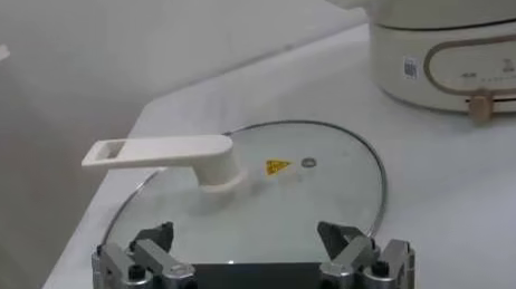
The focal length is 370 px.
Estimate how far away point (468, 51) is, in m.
0.308
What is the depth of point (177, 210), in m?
0.395
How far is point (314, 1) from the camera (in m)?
0.699
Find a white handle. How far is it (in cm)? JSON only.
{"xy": [163, 153], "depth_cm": 33.9}
